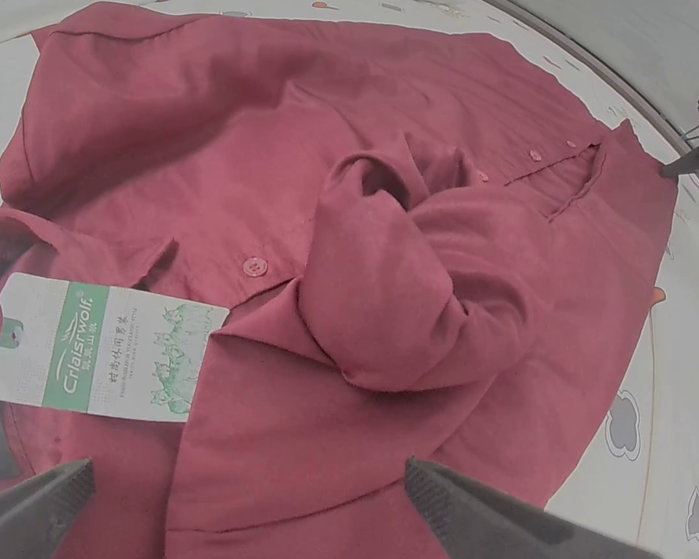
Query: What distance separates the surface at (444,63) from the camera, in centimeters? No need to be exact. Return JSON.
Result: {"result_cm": 36}
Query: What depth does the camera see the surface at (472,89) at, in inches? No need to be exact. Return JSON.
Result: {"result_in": 14}
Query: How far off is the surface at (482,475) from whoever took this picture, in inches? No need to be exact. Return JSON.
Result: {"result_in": 5}
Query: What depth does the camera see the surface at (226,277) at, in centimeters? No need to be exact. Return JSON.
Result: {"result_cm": 15}
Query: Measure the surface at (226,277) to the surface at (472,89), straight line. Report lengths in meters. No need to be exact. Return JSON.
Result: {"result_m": 0.34}
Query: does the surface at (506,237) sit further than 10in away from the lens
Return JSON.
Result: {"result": false}
